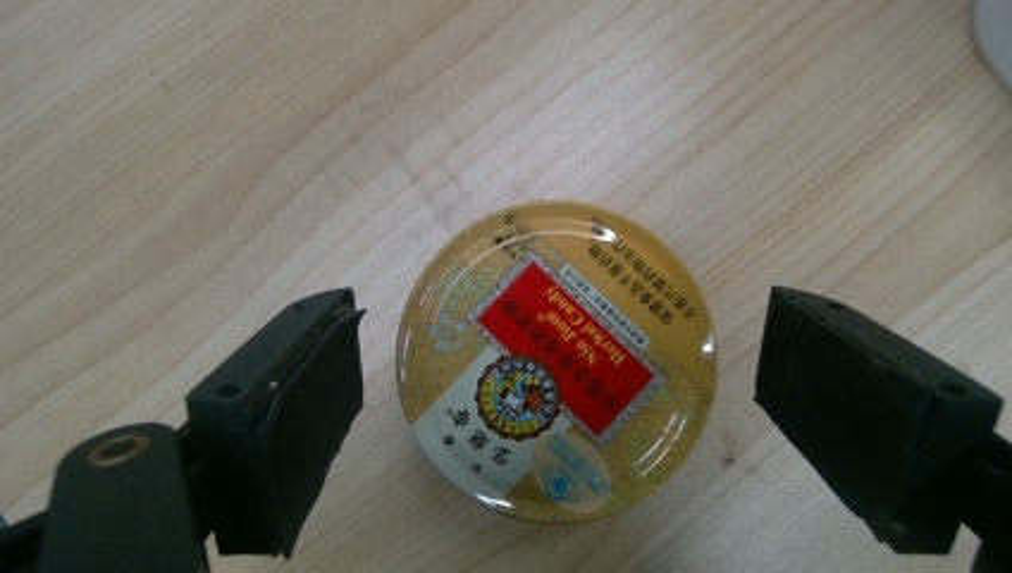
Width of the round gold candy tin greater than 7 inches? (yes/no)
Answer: No.
